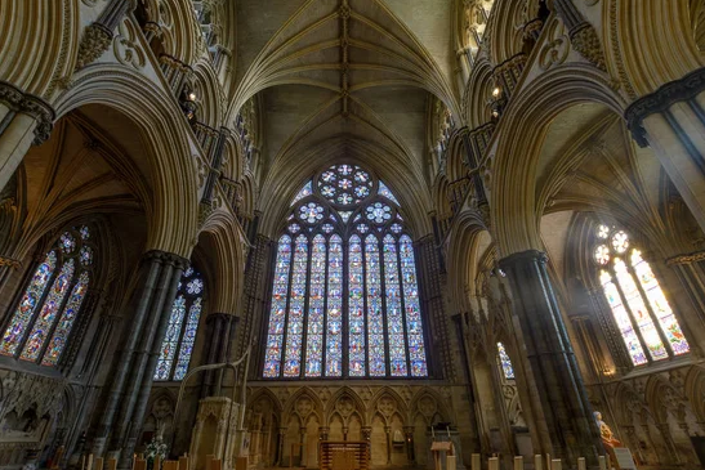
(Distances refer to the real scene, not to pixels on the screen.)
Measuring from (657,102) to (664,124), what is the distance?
0.32 m

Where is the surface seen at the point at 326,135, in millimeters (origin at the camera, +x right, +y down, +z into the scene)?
(-1343, -5135, 19271)

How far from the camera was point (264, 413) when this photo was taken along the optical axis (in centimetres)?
1313

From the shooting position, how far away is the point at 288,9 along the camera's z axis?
1394 cm

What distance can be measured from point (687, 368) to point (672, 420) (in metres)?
1.91

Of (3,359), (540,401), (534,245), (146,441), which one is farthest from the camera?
(146,441)

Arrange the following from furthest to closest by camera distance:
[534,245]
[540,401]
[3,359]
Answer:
[3,359] > [534,245] > [540,401]

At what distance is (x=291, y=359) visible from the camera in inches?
566

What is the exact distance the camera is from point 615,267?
13725 mm

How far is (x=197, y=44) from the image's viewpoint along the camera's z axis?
34.7 feet

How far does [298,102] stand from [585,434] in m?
16.3

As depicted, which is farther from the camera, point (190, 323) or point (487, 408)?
point (190, 323)

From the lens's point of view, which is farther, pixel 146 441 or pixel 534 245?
pixel 146 441

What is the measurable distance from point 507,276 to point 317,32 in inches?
463

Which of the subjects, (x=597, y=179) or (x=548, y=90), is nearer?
(x=548, y=90)

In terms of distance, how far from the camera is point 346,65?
15.8 metres

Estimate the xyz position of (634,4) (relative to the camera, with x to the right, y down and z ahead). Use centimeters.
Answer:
(408, -334, 544)

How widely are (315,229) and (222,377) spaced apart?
7945mm

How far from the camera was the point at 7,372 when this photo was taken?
35.1ft

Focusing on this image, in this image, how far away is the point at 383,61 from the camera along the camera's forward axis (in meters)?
15.5

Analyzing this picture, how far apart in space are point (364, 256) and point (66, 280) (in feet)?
37.2

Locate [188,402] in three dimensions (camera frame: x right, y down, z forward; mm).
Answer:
(-5118, 5222, 11760)

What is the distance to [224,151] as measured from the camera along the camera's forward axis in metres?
12.3
